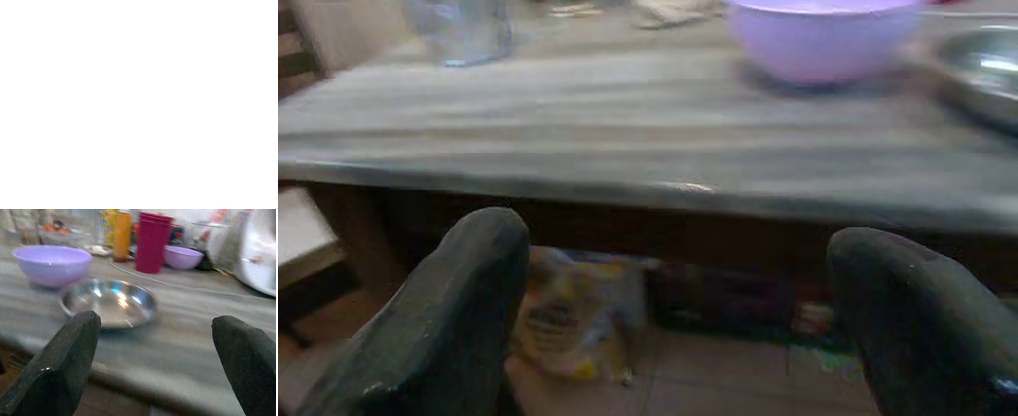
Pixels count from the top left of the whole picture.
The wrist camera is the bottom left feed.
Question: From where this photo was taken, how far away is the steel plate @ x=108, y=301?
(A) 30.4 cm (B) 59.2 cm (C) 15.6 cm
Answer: (A)

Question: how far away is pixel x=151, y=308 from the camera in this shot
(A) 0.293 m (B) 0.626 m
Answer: (A)

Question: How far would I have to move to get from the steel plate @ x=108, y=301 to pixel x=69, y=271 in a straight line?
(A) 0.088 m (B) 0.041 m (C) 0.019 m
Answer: (A)

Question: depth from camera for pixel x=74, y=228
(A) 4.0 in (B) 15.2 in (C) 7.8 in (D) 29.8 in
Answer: (D)

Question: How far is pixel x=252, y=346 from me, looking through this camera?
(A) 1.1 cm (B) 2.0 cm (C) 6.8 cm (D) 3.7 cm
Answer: (C)

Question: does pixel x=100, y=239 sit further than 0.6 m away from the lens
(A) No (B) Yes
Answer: (B)

